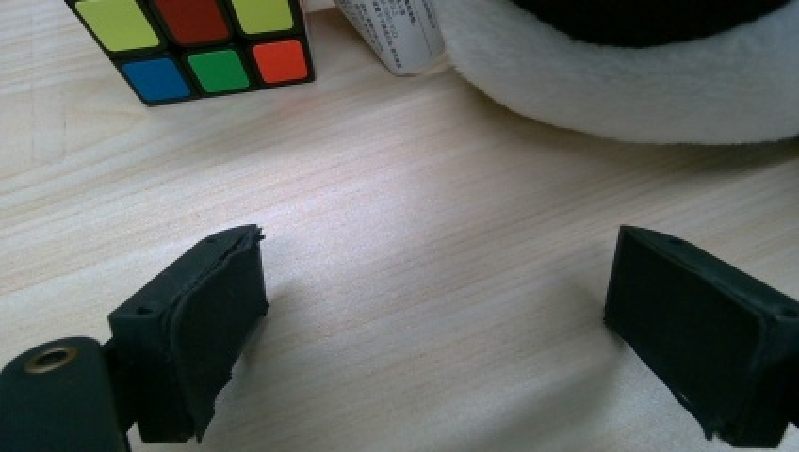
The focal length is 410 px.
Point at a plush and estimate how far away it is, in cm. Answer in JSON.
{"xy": [641, 70], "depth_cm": 7.5}
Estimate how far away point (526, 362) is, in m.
0.095
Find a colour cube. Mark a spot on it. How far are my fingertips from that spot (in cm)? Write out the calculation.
Where the fingertips would meet: at (434, 253), depth ≈ 11.4 cm
Colour cube: at (193, 49), depth ≈ 11.7 cm
Ahead = object depth − fingertip depth = 11.7 − 11.4 = 0.3 cm
Right of the fingertips ≈ -6.9 cm
Down from the fingertips ≈ -5.8 cm
Total distance = √(ahead² + right² + down²) = √(0.3² + (-6.9)² + (-5.8)²) = 9.0 cm
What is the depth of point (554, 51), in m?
0.080
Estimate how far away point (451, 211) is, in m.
0.114
